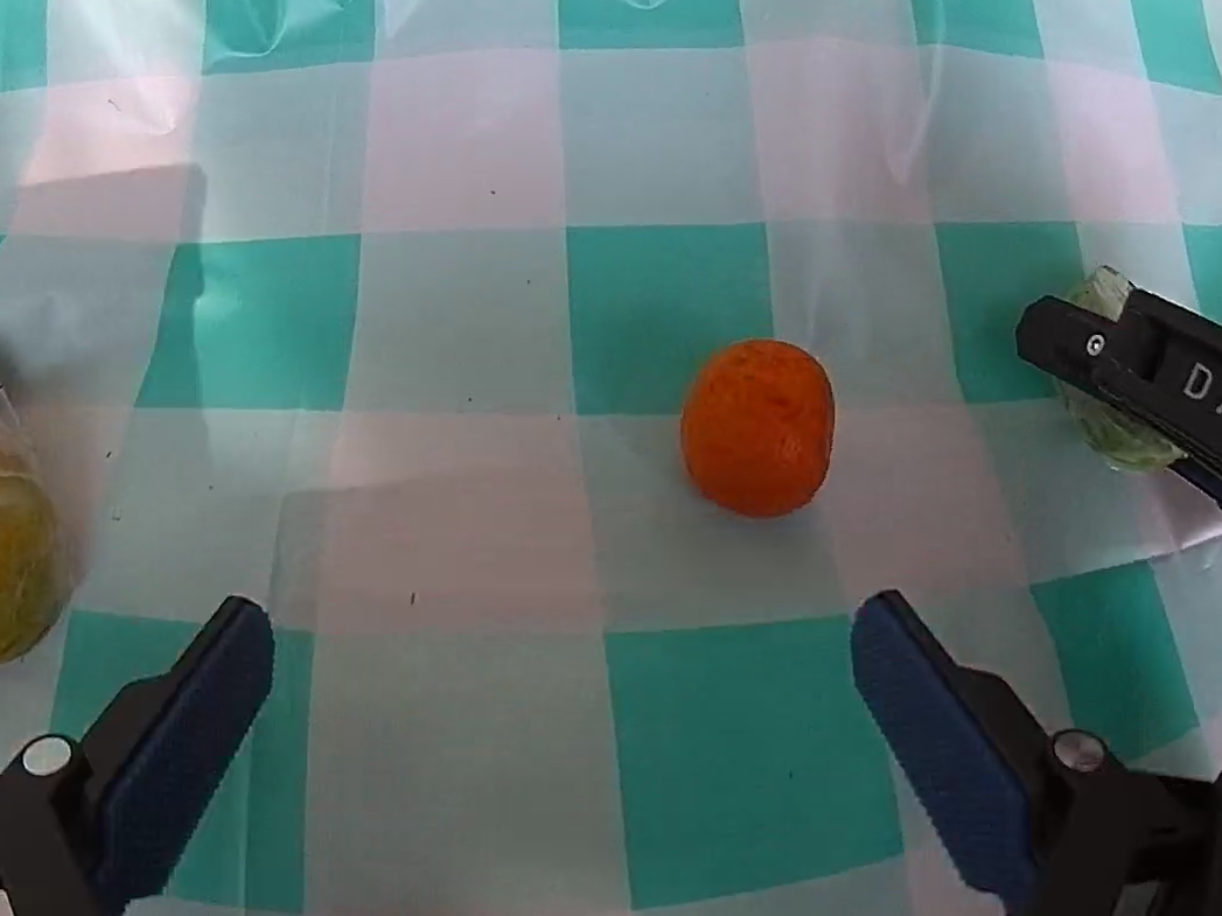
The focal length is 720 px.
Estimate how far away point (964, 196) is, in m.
0.192
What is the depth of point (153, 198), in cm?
18.4
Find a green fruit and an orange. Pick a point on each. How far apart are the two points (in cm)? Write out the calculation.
Green fruit: at (1098, 294), depth ≈ 15.7 cm
Orange: at (758, 427), depth ≈ 14.3 cm
Difference across the image ≈ 11.3 cm
Depth difference = 15.7 - 14.3 = 1.4 cm
Total distance = sqrt(difference across the image^2 + depth difference^2) = sqrt(11.3^2 + 1.4^2) = 11.4 cm
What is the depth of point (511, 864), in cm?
10.6
